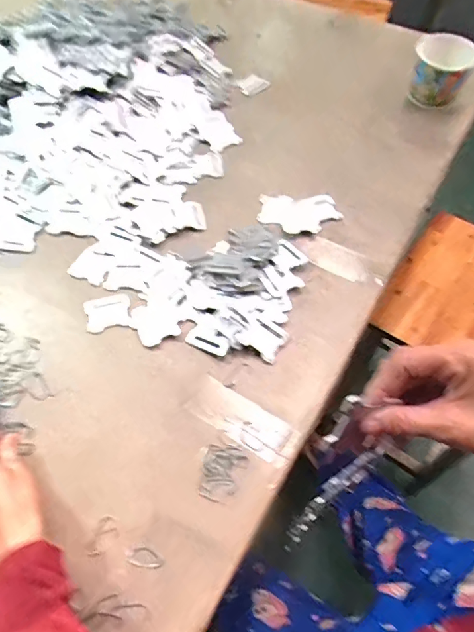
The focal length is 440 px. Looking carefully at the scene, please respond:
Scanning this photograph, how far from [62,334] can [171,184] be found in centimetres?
27.0

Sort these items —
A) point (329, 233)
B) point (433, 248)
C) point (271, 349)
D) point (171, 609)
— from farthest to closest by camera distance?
point (433, 248), point (329, 233), point (271, 349), point (171, 609)

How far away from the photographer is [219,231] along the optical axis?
609mm

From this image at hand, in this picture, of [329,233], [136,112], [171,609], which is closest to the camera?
[171,609]

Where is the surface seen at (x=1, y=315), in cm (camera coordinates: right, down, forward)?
(-29.4, 0.0, 55.3)

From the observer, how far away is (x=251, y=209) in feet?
2.038

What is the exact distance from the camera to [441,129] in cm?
69.8

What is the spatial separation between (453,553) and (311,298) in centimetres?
34.8

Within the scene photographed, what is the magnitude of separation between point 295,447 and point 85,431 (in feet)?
0.749

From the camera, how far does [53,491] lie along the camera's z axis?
44.9 centimetres

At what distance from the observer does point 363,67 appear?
783mm

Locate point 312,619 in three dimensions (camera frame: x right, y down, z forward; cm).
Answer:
(9.1, 36.8, 53.8)

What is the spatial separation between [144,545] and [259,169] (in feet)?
1.777

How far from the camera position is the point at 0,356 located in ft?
1.713

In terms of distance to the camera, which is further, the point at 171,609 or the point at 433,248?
the point at 433,248

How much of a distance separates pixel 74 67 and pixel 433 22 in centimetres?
129.6

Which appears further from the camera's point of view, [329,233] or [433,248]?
[433,248]

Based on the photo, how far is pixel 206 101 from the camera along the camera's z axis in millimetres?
724

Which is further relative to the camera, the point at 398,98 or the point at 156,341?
the point at 398,98

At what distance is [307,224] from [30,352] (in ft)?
1.280

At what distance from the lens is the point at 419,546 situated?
0.581m

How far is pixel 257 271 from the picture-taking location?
0.559m

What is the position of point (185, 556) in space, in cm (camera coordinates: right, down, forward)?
(-4.9, 22.8, 42.0)
